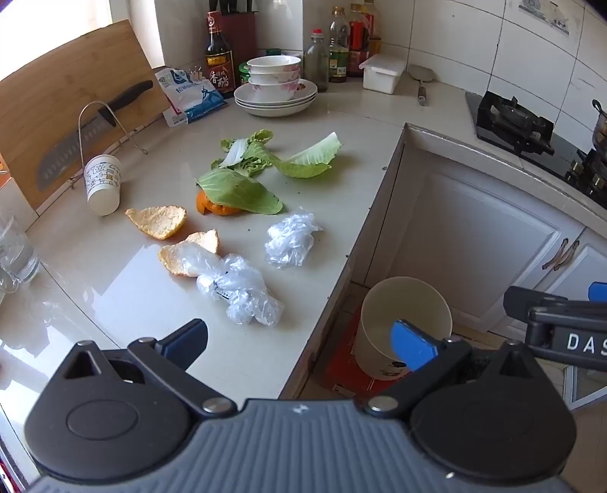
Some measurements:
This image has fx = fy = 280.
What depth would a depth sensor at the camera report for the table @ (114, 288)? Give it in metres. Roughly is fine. 0.28 meters
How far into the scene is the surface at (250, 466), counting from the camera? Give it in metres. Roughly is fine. 0.04 meters
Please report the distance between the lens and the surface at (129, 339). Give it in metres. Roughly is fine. 0.25 meters
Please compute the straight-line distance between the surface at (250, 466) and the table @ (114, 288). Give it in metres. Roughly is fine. 0.32 meters
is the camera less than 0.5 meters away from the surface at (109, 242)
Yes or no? yes
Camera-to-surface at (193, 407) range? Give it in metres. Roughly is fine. 0.06 meters
